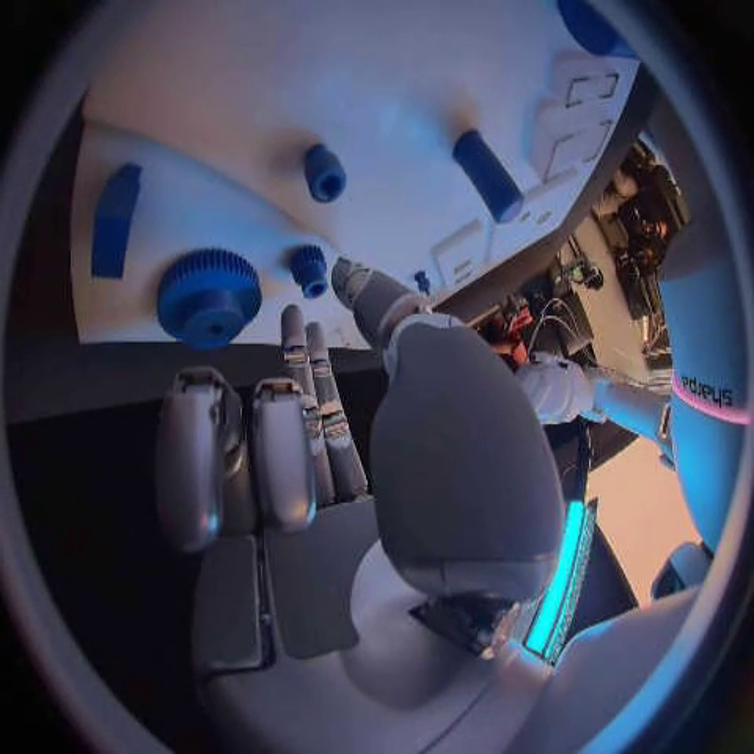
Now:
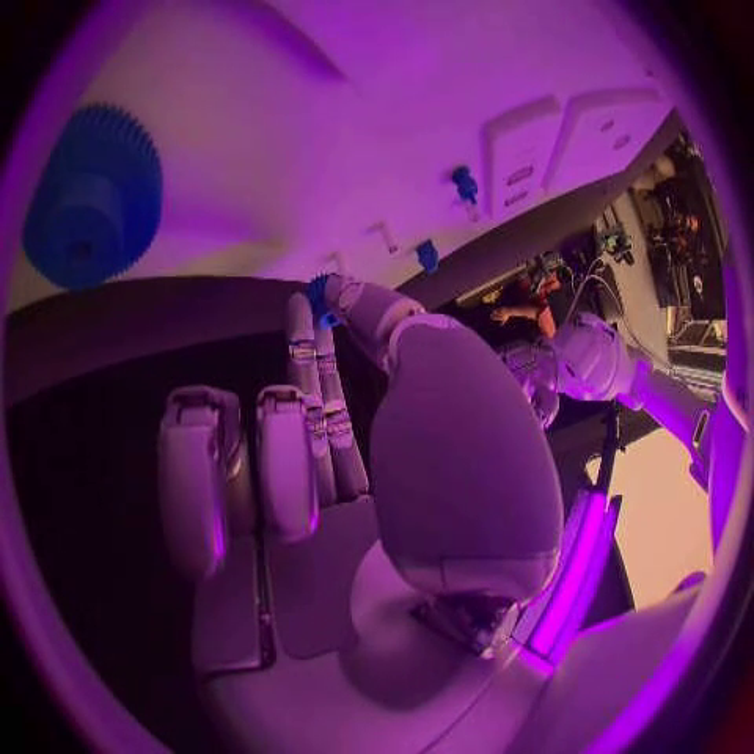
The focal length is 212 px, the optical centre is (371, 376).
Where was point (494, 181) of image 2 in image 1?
[443, 276]
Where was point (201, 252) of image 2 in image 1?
[258, 332]
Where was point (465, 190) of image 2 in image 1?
[422, 286]
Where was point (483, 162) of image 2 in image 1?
[434, 267]
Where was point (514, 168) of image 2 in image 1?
[458, 264]
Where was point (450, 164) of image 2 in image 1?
[412, 269]
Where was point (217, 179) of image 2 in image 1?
[279, 297]
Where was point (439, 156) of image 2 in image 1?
[404, 271]
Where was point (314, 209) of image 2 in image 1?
[329, 309]
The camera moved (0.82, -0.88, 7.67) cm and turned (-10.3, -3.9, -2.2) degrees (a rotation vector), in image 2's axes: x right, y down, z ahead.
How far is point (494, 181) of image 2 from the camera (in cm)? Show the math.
Match in image 1: (443, 276)
Lens distortion: too large to triangulate
Depth by eye ≈ 11.5 cm
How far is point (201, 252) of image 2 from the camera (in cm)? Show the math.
Match in image 1: (258, 332)
Lens distortion: too large to triangulate
Depth by eye ≈ 8.5 cm
